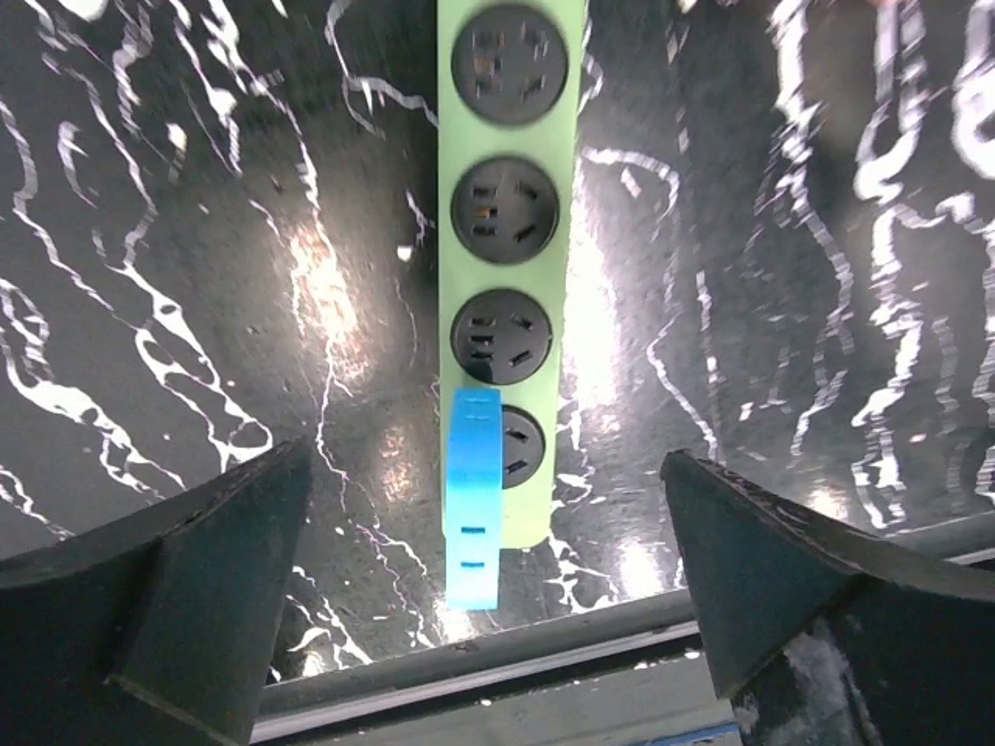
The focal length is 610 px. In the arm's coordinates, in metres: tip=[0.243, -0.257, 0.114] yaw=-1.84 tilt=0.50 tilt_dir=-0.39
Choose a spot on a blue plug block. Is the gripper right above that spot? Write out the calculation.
Blue plug block: at (474, 449)
Spot straight below the gripper: (480, 354)
Error right in the image: about -0.003 m
Error up in the image: about -0.011 m
Image right, in the arm's axes = (cos(yaw), sin(yaw)) = (cos(-1.84), sin(-1.84)) = (-0.266, -0.964)
Image up, in the arm's axes = (-sin(yaw), cos(yaw)) = (0.964, -0.266)
Move = error right * image right + error up * image up = -0.003 * (-0.266, -0.964) + (-0.011) * (0.964, -0.266) = (-0.010, 0.006) m
Target = tip + move = (0.243, -0.257) + (-0.010, 0.006) = (0.233, -0.251) m
Length of the move = sqrt((-0.010)^2 + 0.006^2) = 0.012 m
Lined up (within 0.02 m)? 0.012 < 0.02, so yes
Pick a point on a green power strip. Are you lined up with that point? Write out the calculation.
Green power strip: at (471, 140)
Spot straight below the gripper: (480, 354)
Error right in the image: about -0.002 m
Error up in the image: about 0.073 m
Image right, in the arm's axes = (cos(yaw), sin(yaw)) = (cos(-1.84), sin(-1.84)) = (-0.266, -0.964)
Image up, in the arm's axes = (-sin(yaw), cos(yaw)) = (0.964, -0.266)
Move = error right * image right + error up * image up = -0.002 * (-0.266, -0.964) + 0.073 * (0.964, -0.266) = (0.071, -0.017) m
Target = tip + move = (0.243, -0.257) + (0.071, -0.017) = (0.314, -0.274) m
Length of the move = sqrt(0.071^2 + (-0.017)^2) = 0.073 m
Lined up (within 0.02 m)? 0.073 >= 0.02, so no
